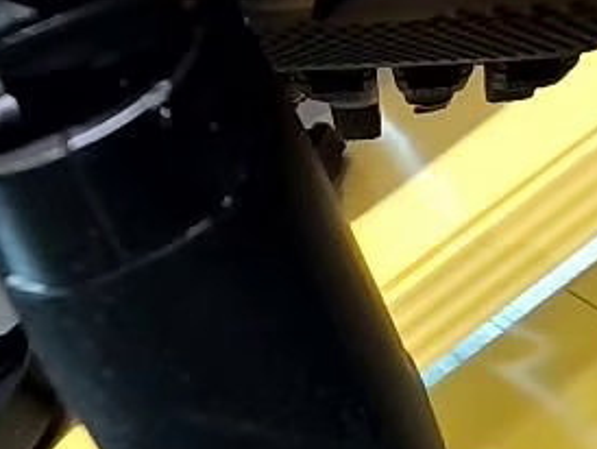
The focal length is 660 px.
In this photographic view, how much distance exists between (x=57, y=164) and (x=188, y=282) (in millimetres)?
14

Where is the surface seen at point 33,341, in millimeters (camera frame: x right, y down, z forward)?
(-25, 11, 66)

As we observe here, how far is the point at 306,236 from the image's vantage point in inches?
2.44

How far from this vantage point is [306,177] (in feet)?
0.21

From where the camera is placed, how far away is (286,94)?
0.212 feet

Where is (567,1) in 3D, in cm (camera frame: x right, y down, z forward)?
(2.7, -2.2, 6.3)

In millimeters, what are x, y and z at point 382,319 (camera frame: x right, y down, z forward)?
(9, 10, 70)

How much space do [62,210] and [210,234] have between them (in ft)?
0.04

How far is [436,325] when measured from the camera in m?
0.32

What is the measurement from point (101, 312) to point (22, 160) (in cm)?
1.4

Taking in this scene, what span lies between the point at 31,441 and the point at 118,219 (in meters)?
0.42

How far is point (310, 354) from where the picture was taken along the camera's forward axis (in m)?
0.06

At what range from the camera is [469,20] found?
0.07 metres

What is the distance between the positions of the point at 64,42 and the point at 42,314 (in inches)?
0.94

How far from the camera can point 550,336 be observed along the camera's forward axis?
72.5cm

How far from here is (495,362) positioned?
750 millimetres

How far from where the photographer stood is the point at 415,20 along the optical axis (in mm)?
67
